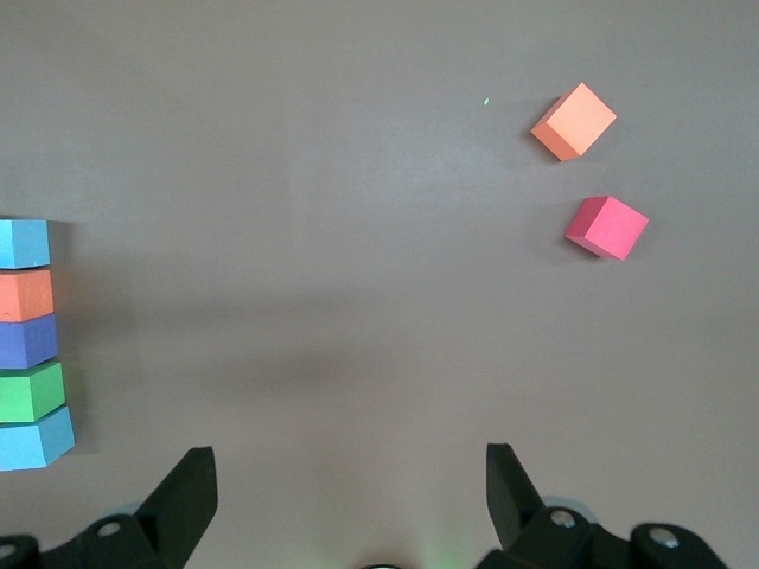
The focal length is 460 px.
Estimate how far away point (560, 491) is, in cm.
68.6
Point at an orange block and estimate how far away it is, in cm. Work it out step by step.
Location: (578, 117)
Opposite edges: (554, 104), (592, 142)
Size in the image = sqrt((592 - 554)^2 + (142 - 104)^2) = 54 px
Real size ≈ 6.5 cm
Distance from the camera = focal length * real size / size in the image = 460 * 6.5 / 54 = 55.4 cm
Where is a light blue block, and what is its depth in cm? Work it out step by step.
Location: (30, 445)
Opposite edges: (29, 424), (43, 466)
Size in the image = sqrt((43 - 29)^2 + (466 - 424)^2) = 44 px
Real size ≈ 5.8 cm
Distance from the camera = focal length * real size / size in the image = 460 * 5.8 / 44 = 60.6 cm
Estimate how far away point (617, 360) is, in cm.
65.7
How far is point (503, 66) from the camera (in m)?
0.594
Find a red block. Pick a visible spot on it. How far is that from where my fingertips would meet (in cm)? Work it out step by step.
Where the fingertips would meet: pixel (352, 453), depth ≈ 16.4 cm
Red block: pixel (607, 225), depth ≈ 57.1 cm
Ahead = object depth - fingertip depth = 57.1 - 16.4 = 40.7 cm
Right of the fingertips ≈ 29.3 cm
Down from the fingertips ≈ -13.6 cm
Total distance = sqrt(ahead^2 + right^2 + down^2) = sqrt(40.7^2 + 29.3^2 + (-13.6)^2) = 52.0 cm
